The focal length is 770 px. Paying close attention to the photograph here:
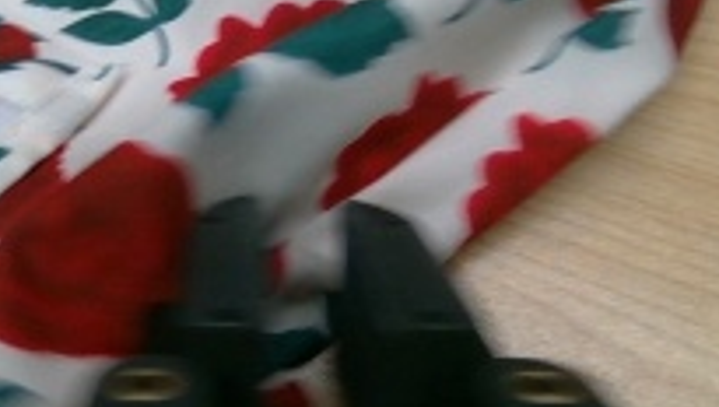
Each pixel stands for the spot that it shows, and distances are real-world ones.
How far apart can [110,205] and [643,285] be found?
0.083 metres

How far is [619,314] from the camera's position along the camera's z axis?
0.401 ft

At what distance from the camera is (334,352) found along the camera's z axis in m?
0.092

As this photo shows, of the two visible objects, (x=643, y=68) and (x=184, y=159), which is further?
(x=643, y=68)

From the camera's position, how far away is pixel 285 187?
0.099 metres

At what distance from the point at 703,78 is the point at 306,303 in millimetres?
88

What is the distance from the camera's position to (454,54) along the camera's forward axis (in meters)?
0.111

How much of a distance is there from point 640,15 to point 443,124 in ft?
0.132

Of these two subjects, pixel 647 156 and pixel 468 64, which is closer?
pixel 468 64

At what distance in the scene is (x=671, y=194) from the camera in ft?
0.442

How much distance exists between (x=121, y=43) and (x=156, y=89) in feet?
0.051

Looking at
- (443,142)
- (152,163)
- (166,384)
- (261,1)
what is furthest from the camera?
(261,1)

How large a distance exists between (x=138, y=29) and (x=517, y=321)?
7.7 centimetres

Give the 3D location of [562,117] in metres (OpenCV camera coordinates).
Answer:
(0.028, -0.012, 0.115)

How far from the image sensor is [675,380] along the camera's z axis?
118mm

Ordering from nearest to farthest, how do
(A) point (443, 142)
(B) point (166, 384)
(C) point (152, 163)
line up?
(B) point (166, 384), (C) point (152, 163), (A) point (443, 142)

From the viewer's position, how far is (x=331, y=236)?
0.101 metres

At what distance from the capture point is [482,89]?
117 mm

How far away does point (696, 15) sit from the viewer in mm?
146

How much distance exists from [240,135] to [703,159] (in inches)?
3.33

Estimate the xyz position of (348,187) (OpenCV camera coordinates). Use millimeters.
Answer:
(-2, -2, 107)

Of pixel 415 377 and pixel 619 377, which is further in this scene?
pixel 619 377

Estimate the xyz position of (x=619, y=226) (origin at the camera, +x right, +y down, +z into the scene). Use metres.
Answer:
(0.040, 0.004, 0.130)
